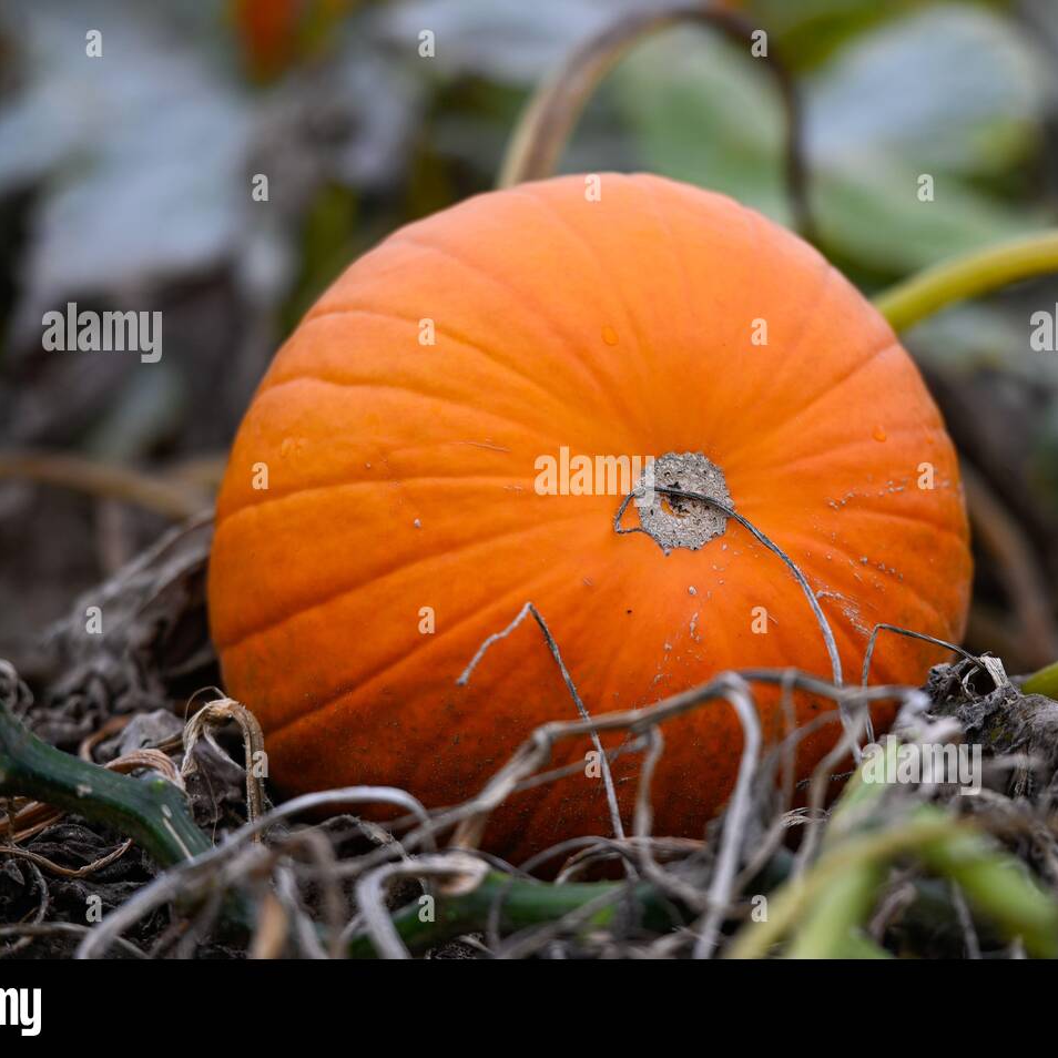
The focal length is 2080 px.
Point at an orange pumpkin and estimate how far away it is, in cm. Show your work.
Location: (516, 515)
Opposite edges: (215, 613), (919, 388)
Size in the image = √((919 − 215)² + (613 − 388)²) = 739 px
True size ≈ 24.0 cm
Distance = focal length × true size / size in the image = 2080 × 24.0 / 739 = 67.6 cm
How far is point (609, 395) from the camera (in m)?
0.672
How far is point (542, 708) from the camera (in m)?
0.655
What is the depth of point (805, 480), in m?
0.684
